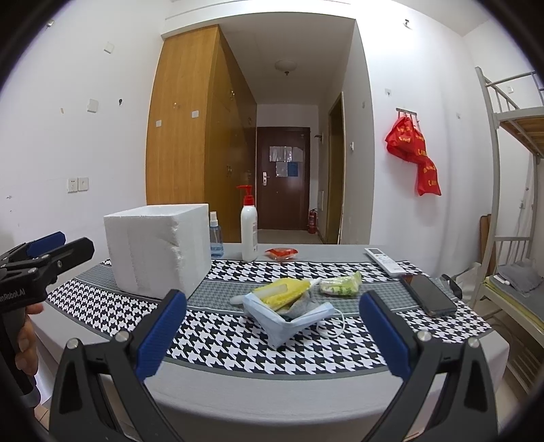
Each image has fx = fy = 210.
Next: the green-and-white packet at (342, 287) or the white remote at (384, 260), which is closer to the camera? the green-and-white packet
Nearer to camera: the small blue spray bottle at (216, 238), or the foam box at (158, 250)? the foam box
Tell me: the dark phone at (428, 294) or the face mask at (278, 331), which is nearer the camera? the face mask
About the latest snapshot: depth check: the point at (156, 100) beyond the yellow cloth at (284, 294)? yes
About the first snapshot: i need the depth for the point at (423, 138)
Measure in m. 1.129 m
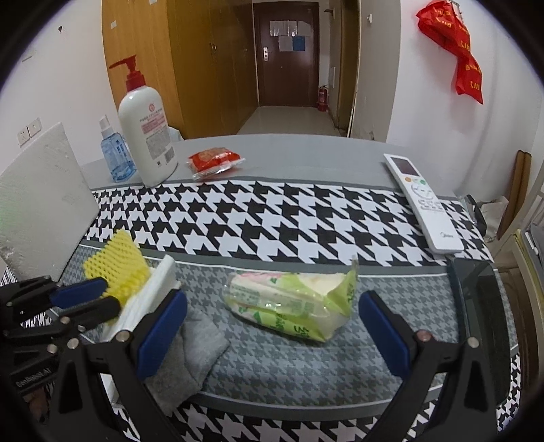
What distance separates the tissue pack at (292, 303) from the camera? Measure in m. 0.118 m
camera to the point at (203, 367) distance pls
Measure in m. 0.107 m
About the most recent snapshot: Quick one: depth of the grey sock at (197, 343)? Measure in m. 0.116 m
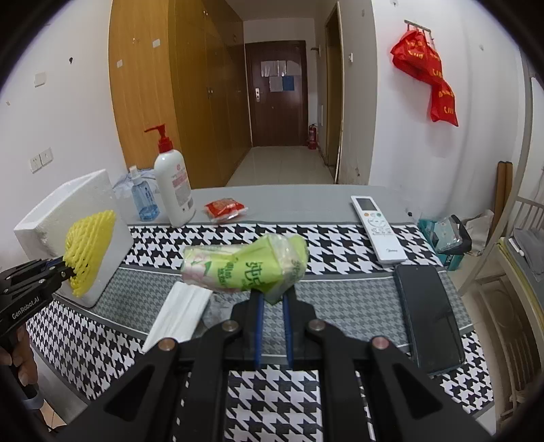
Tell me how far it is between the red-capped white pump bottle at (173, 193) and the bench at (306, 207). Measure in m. 0.259 m
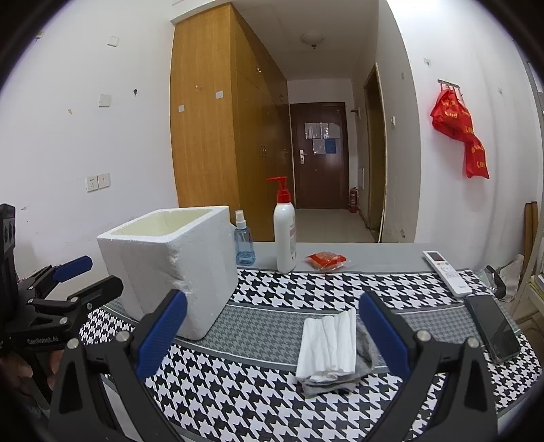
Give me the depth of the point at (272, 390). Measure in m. 0.189 m
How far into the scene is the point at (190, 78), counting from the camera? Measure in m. 1.265 m
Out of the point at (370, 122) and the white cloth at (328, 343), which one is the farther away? the point at (370, 122)
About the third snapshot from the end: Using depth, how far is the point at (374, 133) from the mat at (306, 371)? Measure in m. 1.445 m
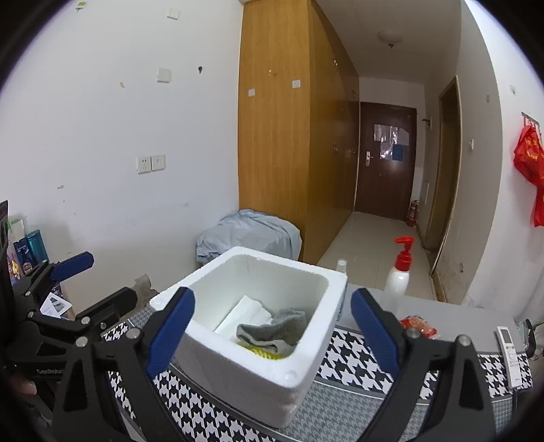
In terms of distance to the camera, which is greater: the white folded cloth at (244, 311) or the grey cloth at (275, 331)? the white folded cloth
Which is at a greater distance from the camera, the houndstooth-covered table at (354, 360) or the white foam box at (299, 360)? the houndstooth-covered table
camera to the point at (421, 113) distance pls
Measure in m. 2.433 m
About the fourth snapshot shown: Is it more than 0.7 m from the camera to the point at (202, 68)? yes
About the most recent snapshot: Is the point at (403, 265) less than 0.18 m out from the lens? no
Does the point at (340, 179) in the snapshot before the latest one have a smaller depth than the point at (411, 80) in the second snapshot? no
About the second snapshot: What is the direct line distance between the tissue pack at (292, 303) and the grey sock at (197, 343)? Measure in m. 0.069 m
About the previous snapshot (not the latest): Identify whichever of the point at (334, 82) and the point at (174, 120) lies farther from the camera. the point at (334, 82)
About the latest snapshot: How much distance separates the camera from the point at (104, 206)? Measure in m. 0.768 m
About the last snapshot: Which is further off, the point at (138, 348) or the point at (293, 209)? the point at (293, 209)
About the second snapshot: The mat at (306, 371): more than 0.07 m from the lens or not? yes
